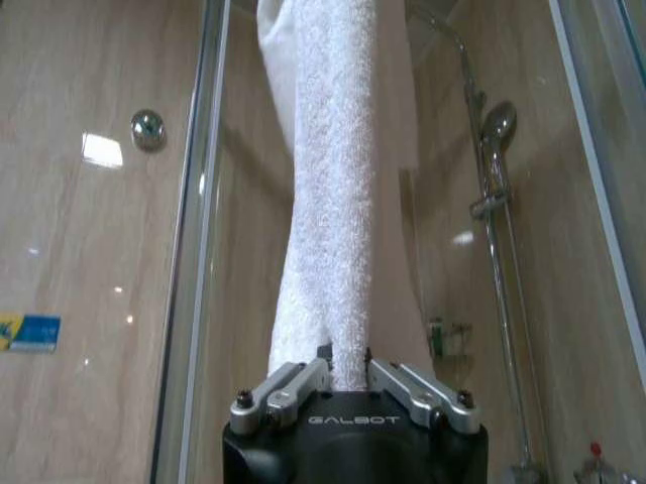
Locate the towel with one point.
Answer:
[338, 182]

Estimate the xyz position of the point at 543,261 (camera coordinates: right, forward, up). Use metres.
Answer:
(0.550, 0.823, -0.026)

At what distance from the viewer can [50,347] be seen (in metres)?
0.77

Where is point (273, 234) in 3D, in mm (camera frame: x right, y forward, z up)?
(-173, 1068, 33)

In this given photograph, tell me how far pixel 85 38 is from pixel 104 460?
903mm

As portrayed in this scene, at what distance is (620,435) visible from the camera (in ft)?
2.13

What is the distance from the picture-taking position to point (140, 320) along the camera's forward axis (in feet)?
2.81

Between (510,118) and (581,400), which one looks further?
(510,118)

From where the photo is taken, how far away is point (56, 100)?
0.91m

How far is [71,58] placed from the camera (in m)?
0.96

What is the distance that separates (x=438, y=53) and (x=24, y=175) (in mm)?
1346

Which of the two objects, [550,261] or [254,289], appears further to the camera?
[254,289]

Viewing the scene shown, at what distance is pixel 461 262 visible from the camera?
3.481 feet

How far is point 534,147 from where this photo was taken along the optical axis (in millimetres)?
878

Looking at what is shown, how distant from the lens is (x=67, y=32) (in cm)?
96.9

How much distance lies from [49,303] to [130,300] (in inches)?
6.76

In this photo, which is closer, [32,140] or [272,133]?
[32,140]

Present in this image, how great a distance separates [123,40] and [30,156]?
0.38 meters
